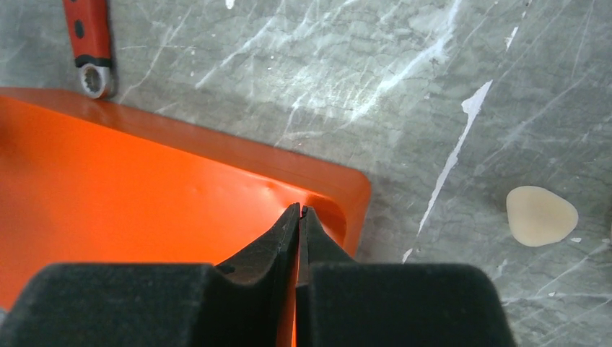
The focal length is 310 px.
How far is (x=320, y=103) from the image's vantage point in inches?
8.38

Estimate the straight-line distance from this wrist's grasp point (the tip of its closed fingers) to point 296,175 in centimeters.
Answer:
3.3

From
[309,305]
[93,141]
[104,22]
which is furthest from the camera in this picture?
[104,22]

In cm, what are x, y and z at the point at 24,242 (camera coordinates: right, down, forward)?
(-23.4, 5.8, 25.3)

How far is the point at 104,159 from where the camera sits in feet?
0.662

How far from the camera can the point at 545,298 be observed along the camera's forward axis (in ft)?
0.619

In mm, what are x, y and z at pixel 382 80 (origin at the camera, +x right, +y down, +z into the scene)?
(44, -57, 196)

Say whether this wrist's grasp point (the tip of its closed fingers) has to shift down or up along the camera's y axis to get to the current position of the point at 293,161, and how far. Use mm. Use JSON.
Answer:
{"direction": "up", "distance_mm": 25}

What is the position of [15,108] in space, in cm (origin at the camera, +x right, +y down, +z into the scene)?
(-21.2, -4.5, 22.2)

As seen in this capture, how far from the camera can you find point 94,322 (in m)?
0.030

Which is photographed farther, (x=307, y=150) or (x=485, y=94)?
(x=307, y=150)

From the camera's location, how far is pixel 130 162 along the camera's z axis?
19.4cm

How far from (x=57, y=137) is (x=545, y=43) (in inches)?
12.06

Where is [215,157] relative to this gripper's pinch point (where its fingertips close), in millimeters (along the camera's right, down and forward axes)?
(-49, -27, 29)

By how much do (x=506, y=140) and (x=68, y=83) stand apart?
0.366m

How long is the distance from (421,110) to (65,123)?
234 millimetres

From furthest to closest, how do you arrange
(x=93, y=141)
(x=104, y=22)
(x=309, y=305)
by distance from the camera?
(x=104, y=22) → (x=93, y=141) → (x=309, y=305)

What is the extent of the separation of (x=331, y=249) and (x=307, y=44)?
159mm

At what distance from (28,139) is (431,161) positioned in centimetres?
28.2

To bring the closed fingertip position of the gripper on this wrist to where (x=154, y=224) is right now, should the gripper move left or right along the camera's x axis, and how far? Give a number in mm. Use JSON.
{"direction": "left", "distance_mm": 94}

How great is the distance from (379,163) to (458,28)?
9.0 centimetres

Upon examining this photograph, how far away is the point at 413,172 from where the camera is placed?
0.659ft

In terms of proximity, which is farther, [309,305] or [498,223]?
[498,223]

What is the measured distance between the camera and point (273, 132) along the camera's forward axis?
23.0 cm

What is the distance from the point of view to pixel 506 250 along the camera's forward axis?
19.1 centimetres

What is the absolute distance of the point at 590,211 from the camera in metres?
0.172
